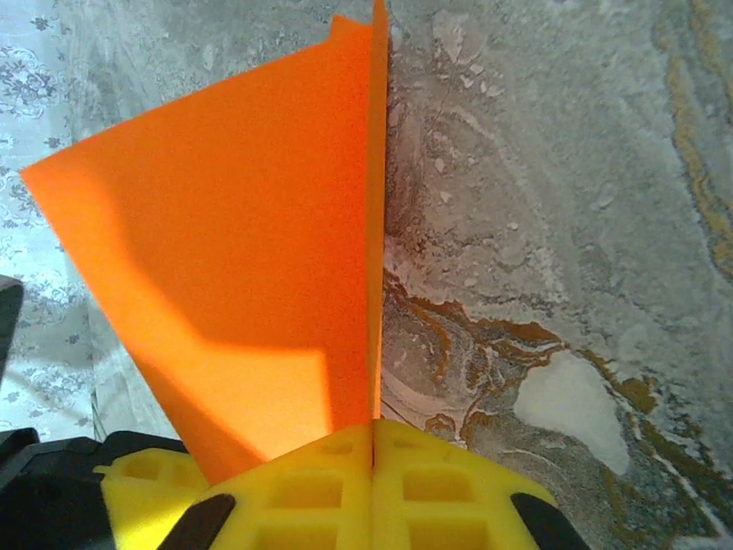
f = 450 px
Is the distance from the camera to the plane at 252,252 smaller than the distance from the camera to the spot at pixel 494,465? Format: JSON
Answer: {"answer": false}
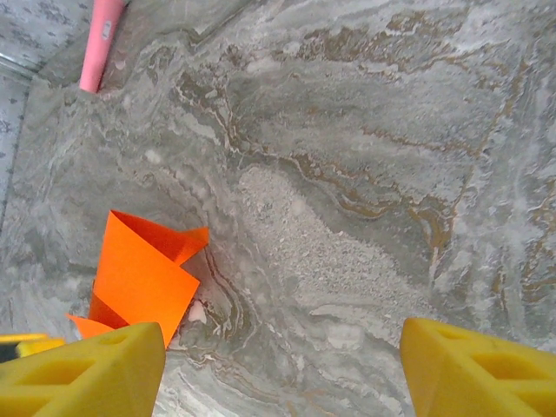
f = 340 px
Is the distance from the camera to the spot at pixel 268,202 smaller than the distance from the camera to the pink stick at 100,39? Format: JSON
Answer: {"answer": true}
